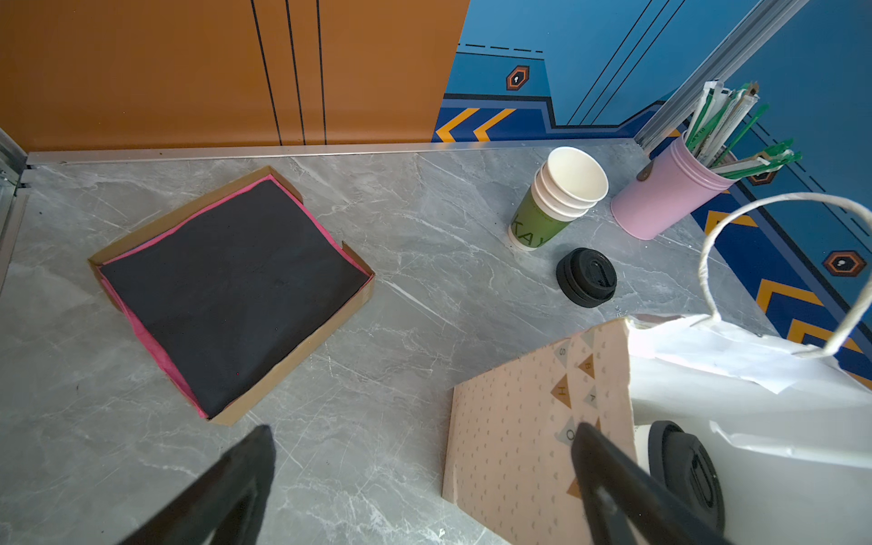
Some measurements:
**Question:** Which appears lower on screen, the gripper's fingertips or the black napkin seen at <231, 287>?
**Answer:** The gripper's fingertips.

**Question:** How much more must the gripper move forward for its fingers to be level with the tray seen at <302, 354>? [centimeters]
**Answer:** 19.5 cm.

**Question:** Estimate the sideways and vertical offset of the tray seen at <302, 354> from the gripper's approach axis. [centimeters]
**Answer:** Left: 13.4 cm; down: 14.0 cm.

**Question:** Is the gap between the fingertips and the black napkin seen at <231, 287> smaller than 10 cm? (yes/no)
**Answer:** No.

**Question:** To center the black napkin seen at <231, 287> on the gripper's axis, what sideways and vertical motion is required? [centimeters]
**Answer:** Left: 21.3 cm; down: 8.2 cm.

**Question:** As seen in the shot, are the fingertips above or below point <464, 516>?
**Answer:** Above.

